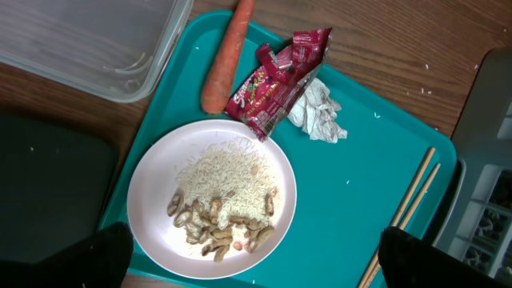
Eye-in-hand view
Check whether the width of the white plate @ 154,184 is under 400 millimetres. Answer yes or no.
Yes
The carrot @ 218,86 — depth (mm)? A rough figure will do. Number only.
260
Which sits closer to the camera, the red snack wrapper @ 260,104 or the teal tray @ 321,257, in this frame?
red snack wrapper
